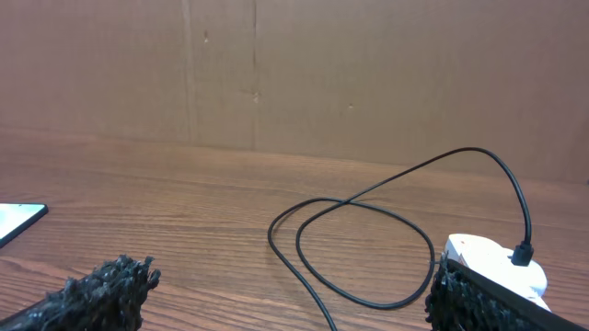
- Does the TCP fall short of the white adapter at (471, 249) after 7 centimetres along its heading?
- yes
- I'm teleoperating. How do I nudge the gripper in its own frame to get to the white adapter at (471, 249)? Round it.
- Move the gripper 0.19 metres to the right, 0.14 metres down and 0.18 metres forward.
